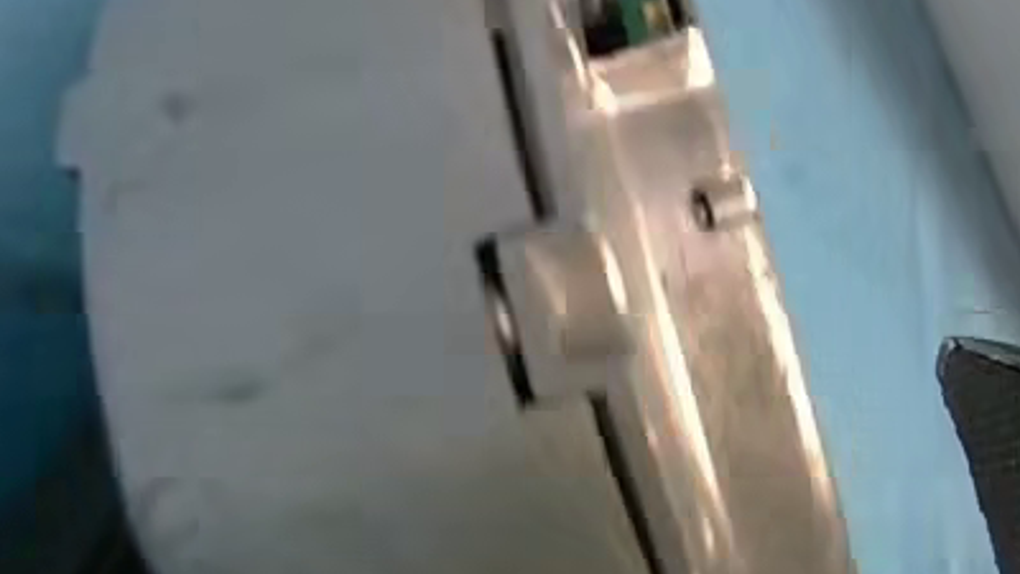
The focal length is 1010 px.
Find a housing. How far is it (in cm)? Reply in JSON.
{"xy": [299, 378], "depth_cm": 6.0}
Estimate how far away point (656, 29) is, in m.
0.074
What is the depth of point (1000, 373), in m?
0.094
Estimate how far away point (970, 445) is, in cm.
10.3
